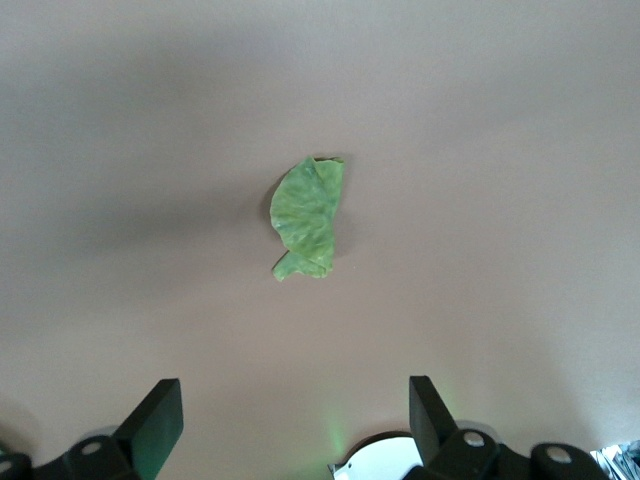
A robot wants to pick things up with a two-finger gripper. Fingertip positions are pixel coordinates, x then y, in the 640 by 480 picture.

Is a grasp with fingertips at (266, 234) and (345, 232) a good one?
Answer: Yes

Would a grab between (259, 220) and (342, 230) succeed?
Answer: Yes

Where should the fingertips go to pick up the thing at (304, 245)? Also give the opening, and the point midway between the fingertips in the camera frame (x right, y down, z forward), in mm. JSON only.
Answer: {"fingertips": [[259, 222], [342, 229]], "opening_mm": 83, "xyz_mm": [-20, -15, 384]}

